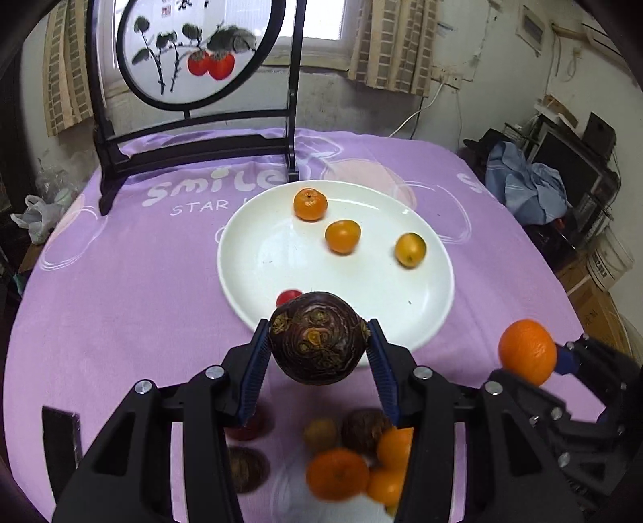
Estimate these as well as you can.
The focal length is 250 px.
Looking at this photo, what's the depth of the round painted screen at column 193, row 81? It's about 25.4 cm away.
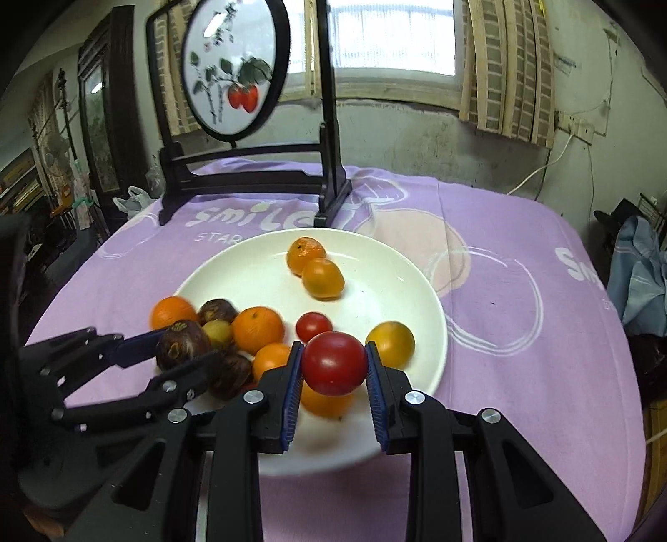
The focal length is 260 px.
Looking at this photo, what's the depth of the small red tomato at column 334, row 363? It's about 9.9 cm away.
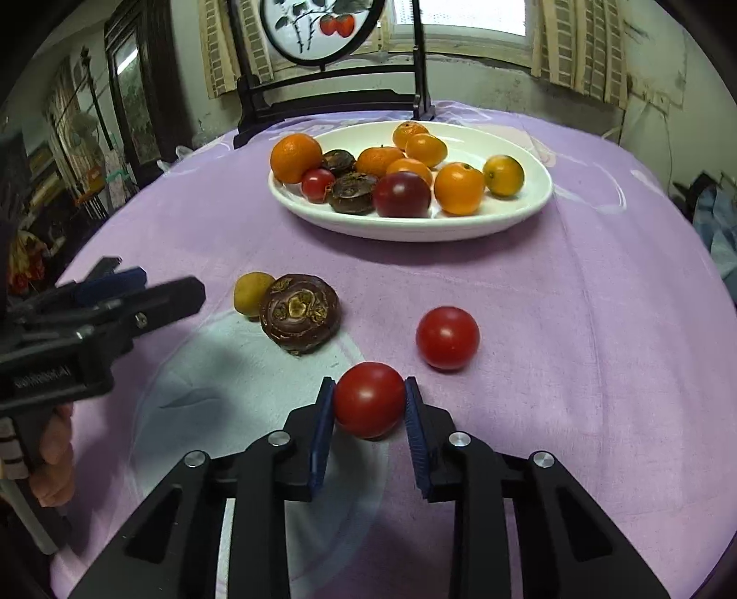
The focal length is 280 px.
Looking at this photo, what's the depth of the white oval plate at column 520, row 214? It's about 14.8 cm away.
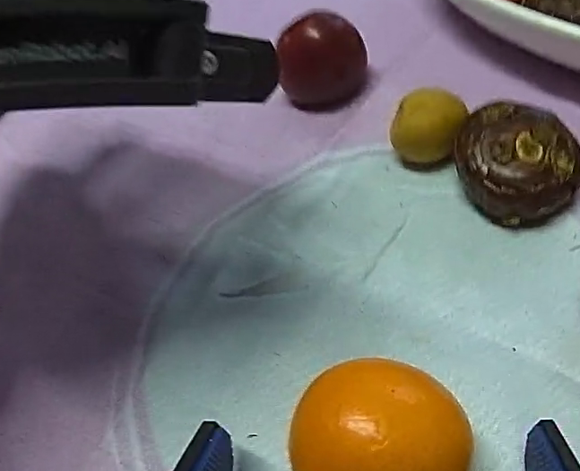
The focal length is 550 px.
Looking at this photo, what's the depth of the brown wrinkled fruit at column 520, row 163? It's about 15.8 cm away.
